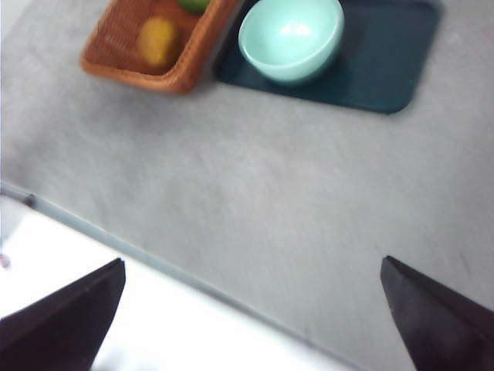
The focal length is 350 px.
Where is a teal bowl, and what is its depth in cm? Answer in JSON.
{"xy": [291, 35], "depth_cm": 46.1}
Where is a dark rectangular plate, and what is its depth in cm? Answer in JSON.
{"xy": [386, 62], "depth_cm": 41.4}
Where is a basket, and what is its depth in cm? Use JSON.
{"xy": [116, 46], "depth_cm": 54.5}
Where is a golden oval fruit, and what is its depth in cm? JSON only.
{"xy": [156, 40], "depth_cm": 47.5}
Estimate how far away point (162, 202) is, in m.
0.452
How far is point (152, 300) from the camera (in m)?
0.409
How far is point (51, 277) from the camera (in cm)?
46.6
